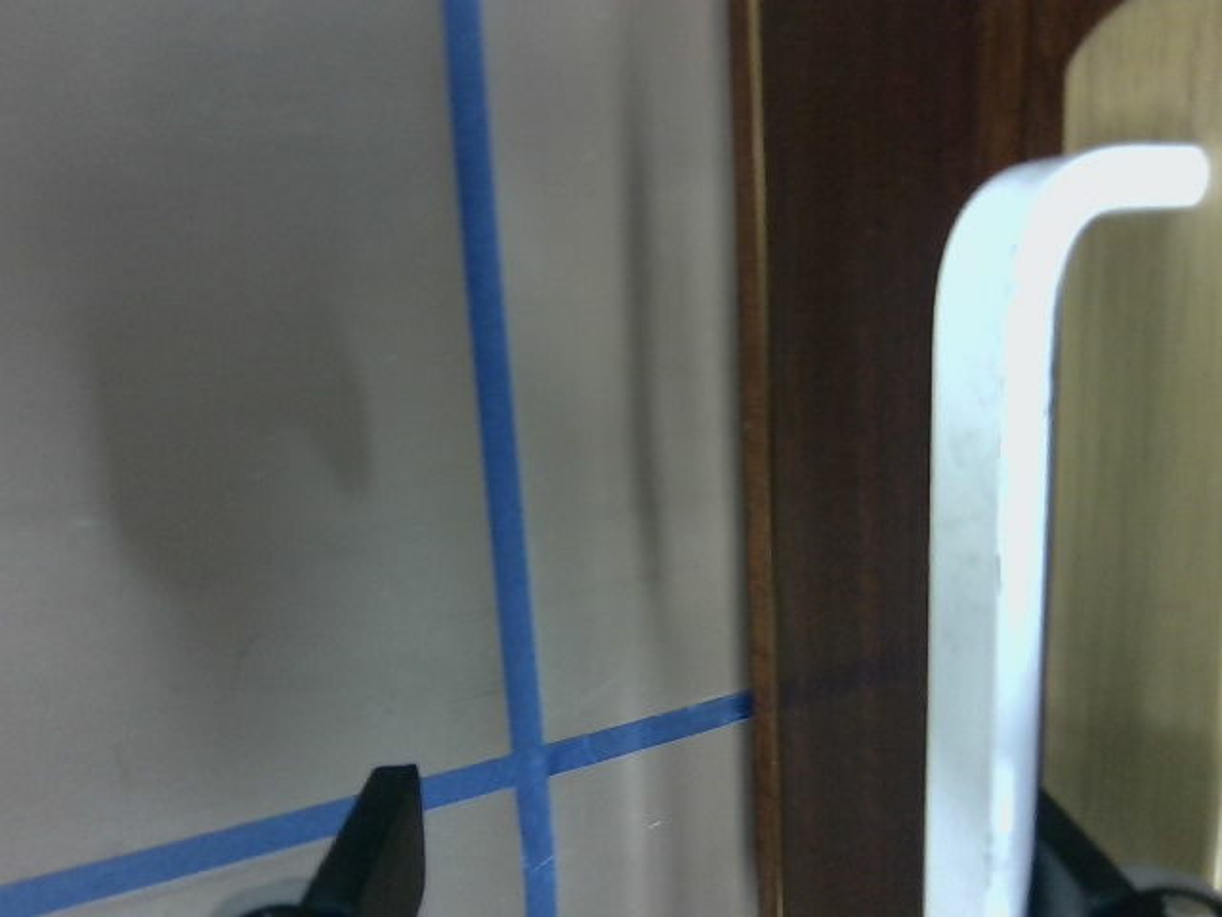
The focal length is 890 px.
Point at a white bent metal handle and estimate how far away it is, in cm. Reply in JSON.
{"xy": [1016, 230], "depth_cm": 12.1}
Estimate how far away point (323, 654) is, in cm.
22.8
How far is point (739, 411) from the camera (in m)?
0.27
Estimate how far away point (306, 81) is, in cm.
20.8
